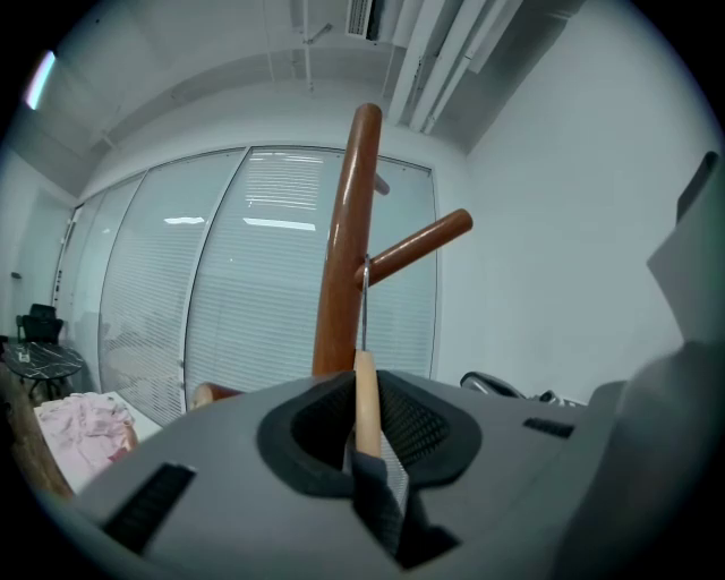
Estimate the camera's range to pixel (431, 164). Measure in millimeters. Looks like 864 mm.
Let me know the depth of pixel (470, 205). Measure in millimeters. Roughly 871 mm from the viewpoint.
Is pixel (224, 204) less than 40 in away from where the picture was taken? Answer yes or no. yes
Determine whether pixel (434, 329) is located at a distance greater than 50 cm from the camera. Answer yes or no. yes
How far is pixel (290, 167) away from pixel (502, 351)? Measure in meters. Approximately 1.268 m.
